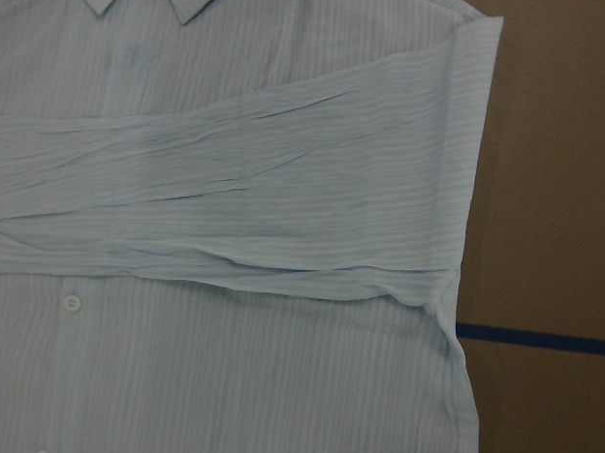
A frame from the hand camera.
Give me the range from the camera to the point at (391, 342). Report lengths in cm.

29.8 cm

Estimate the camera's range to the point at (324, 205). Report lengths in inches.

12.3 in

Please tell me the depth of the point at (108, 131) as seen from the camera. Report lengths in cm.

33.1 cm

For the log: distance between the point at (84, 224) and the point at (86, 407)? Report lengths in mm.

128 mm

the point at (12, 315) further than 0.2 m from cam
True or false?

True

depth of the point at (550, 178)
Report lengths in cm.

30.2 cm

